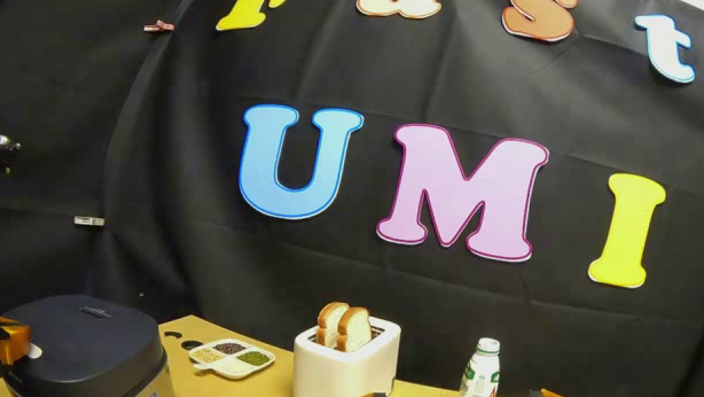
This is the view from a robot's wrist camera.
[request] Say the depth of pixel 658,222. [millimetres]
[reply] 676 millimetres
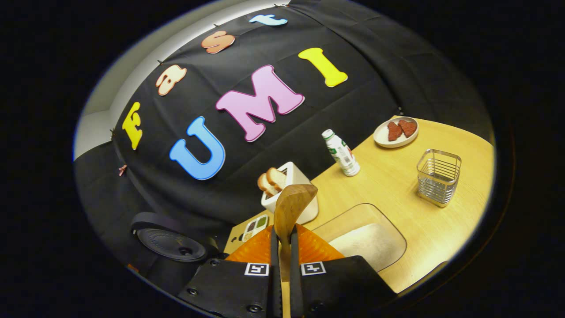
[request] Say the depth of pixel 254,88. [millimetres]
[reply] 600 millimetres
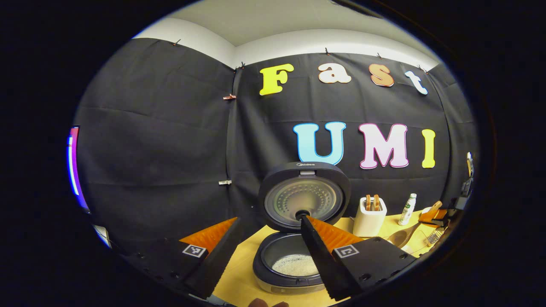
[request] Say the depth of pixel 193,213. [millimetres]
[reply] 674 millimetres
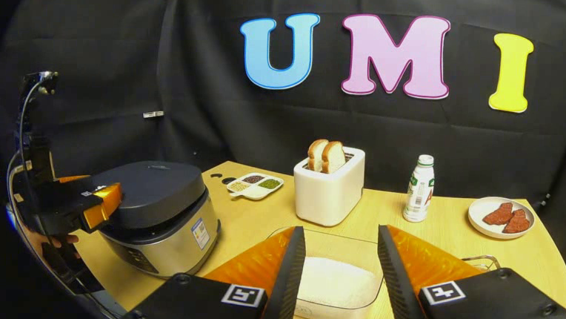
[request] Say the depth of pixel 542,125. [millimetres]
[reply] 456 millimetres
